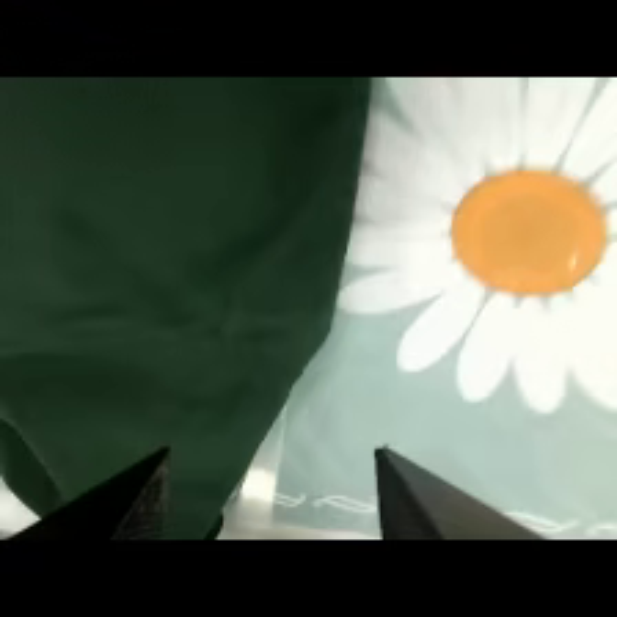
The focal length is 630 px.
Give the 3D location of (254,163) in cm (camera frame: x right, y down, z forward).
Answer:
(-0.4, -5.4, 18.9)

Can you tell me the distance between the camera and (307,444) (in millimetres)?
255

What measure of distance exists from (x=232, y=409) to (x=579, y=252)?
0.142 metres

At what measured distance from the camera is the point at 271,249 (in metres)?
0.204

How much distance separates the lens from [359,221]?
0.188 m

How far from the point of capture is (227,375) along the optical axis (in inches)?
9.74

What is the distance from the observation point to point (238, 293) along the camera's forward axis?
22.1 cm

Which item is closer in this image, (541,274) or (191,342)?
(541,274)

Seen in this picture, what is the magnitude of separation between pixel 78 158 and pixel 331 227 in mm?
90

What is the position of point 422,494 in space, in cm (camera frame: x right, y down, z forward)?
(3.8, 3.7, 15.6)

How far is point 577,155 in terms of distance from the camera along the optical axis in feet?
0.509

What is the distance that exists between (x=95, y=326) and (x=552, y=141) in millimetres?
181

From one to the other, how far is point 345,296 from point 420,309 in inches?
0.95

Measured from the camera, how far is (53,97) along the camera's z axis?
20.1 cm

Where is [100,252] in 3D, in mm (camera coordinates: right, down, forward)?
(-62, -34, 234)

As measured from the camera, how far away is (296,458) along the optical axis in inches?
10.36

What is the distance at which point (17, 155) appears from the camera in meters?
0.221

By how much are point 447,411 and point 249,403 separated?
77 mm

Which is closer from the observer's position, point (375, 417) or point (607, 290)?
point (607, 290)

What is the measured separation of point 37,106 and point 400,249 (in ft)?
0.412

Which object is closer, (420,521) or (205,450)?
(420,521)
